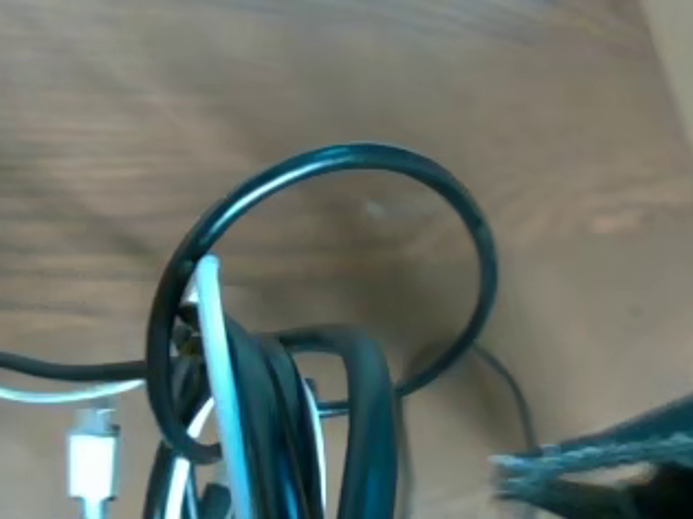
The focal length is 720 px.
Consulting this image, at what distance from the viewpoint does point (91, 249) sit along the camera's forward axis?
1.206 feet

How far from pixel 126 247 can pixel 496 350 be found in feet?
0.96

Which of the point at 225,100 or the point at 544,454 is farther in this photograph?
the point at 225,100

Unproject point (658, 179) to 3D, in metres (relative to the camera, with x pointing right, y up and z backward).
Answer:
(0.332, 0.085, -0.792)

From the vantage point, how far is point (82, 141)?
38.3 centimetres

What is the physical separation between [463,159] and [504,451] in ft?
0.76

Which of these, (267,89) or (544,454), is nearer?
(544,454)

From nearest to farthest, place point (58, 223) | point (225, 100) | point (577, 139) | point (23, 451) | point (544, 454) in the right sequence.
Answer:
point (544, 454), point (23, 451), point (58, 223), point (225, 100), point (577, 139)

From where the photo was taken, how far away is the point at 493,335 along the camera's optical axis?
54.8 cm

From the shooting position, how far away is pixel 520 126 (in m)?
0.65

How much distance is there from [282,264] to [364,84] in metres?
0.17

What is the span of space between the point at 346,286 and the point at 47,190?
19.5cm

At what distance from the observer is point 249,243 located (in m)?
0.43

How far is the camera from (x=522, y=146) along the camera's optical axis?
64.7cm

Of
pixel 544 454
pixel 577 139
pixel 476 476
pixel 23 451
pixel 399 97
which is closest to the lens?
pixel 544 454

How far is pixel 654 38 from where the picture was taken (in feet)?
2.94

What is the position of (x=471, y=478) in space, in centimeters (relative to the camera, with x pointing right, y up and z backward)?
(8.6, -15.1, -48.8)

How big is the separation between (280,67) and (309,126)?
44 millimetres

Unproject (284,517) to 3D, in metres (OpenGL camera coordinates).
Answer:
(-0.007, -0.028, -0.075)

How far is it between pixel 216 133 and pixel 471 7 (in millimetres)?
326

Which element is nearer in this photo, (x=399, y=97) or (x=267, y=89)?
(x=267, y=89)

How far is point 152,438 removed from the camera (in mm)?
356

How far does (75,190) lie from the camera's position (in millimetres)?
373
